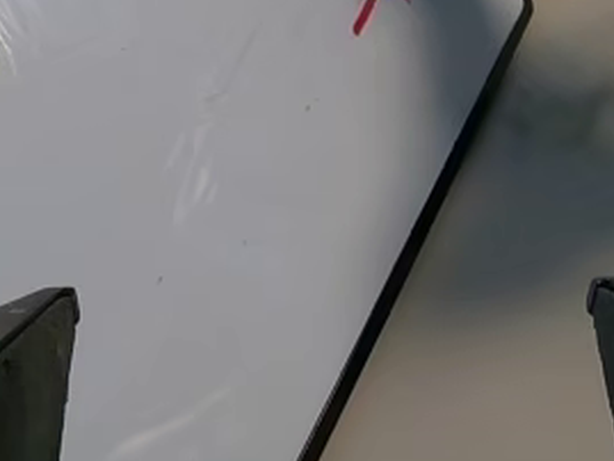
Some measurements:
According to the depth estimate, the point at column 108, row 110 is 22.9cm from the camera.
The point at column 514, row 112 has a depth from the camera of 32.1cm.
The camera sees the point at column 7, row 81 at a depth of 21.6cm.
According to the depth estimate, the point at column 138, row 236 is 21.8cm from the camera.
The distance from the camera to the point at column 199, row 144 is 24.1cm.
